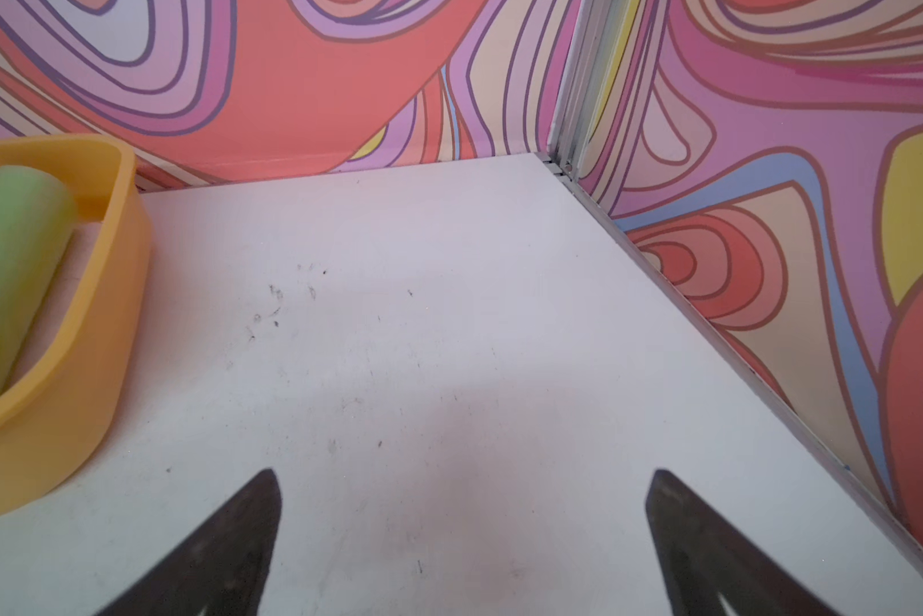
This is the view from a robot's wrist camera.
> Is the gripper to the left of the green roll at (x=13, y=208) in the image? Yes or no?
No.
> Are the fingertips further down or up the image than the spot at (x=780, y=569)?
In the image, the fingertips appear further up.
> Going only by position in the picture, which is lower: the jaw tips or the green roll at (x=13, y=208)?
The jaw tips are lower in the picture.
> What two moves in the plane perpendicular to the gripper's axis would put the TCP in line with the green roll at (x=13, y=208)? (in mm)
You'd move 234 millimetres left and 27 millimetres up.
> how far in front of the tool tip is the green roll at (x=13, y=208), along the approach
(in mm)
128 millimetres in the pointing direction.
